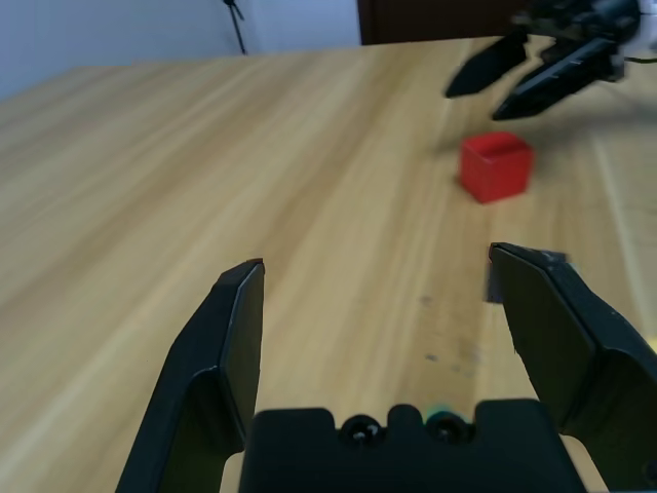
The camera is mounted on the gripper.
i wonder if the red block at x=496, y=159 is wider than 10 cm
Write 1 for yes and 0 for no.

0

